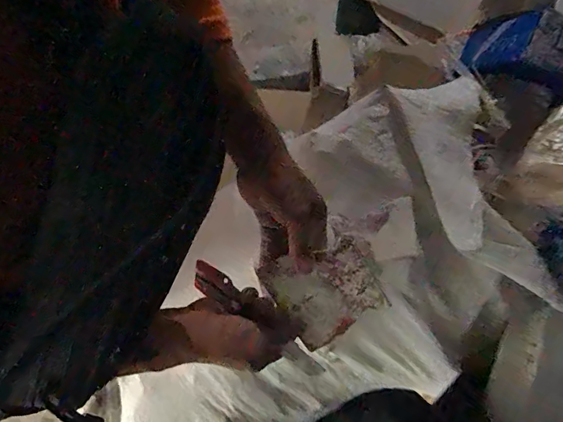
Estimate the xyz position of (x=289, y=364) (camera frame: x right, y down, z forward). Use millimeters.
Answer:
(11, 215, 580)

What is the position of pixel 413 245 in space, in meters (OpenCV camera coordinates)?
(0.177, 0.047, 0.566)

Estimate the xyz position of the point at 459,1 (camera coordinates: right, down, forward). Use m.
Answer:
(0.688, -0.810, 1.629)

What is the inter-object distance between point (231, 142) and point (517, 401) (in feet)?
2.293

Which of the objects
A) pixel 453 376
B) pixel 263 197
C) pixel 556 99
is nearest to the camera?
pixel 263 197

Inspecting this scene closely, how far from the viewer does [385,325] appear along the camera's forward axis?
0.578m

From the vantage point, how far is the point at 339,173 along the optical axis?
59.3 centimetres

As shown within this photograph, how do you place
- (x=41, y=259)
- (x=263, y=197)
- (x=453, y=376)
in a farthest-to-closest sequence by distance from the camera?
(x=453, y=376)
(x=263, y=197)
(x=41, y=259)

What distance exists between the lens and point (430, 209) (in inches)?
22.27

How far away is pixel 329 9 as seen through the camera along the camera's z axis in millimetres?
1561

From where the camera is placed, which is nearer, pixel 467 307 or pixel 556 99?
pixel 467 307

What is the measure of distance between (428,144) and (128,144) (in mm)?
399

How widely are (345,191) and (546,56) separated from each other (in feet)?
1.247

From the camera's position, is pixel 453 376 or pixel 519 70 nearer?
pixel 453 376

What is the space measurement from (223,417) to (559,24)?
0.753m

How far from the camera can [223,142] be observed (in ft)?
1.372

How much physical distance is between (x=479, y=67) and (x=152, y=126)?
1.865 ft

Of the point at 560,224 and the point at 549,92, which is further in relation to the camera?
the point at 549,92

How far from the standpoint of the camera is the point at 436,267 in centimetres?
57.1

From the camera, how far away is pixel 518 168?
59.5 cm

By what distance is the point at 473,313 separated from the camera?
0.594 m

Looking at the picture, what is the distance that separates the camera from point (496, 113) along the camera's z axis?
2.108ft

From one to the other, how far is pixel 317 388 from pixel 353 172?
12.42 inches
